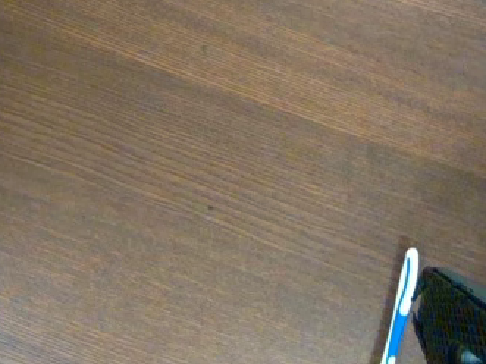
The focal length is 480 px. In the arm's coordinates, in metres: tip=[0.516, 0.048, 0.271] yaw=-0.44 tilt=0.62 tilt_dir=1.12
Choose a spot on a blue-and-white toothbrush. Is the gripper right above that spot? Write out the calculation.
Blue-and-white toothbrush: at (408, 270)
Going straight down, the gripper lands at: (190, 228)
Gap right in the picture ≈ 0.167 m
Gap up in the picture ≈ -0.031 m
Picture right, in the arm's axes = (cos(yaw), sin(yaw)) = (cos(-0.44), sin(-0.44)) = (0.905, -0.426)
Picture up, in the arm's axes = (-sin(yaw), cos(yaw)) = (0.426, 0.905)
Move = gap right · picture right + gap up · picture up = 0.167 · (0.905, -0.426) + (-0.031) · (0.426, 0.905) = (0.138, -0.099) m
New position = tip + move = (0.516, 0.048) + (0.138, -0.099) = (0.654, -0.051) m
Distance to move = √(0.138² + (-0.099)²) = 0.170 m
Lined up (within 0.02 m)? 0.170 ≥ 0.02, so no
